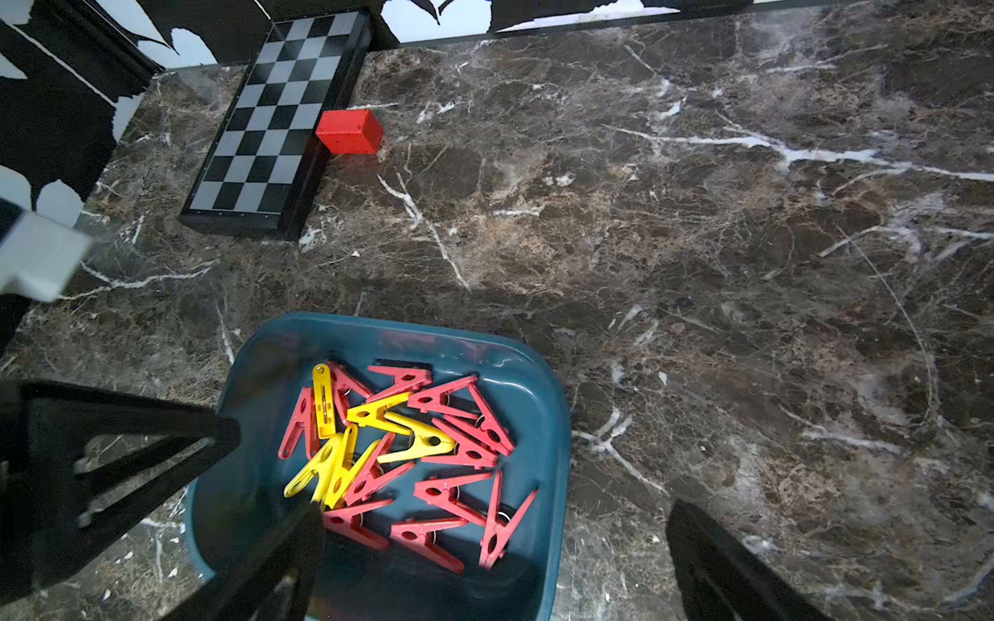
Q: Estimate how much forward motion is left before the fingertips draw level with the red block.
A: The red block: 13.1 inches.
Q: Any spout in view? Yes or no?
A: no
